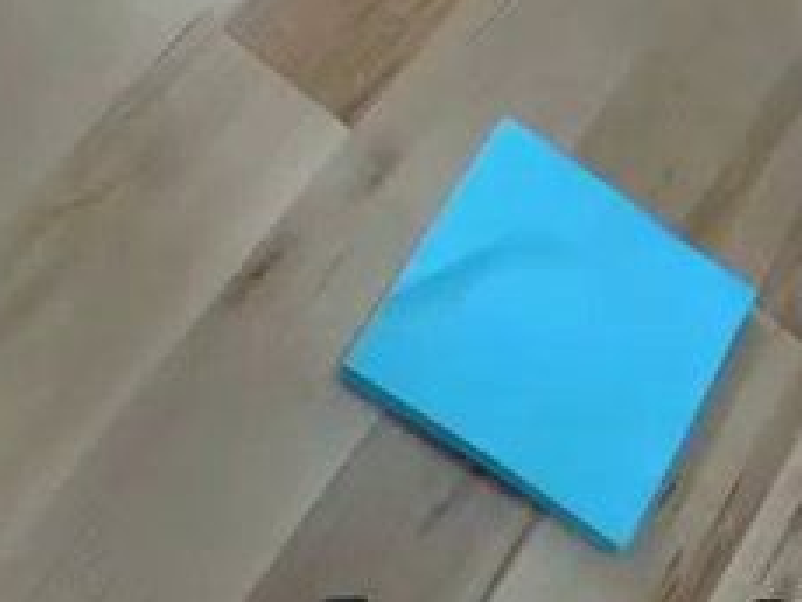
- Edge to edge, how wide is the blue notepad located at (541, 348)? No need to be exact.
- 0.08 m
- Camera-to-blue notepad located at (541, 348) range? No need to be exact.
- 0.26 m
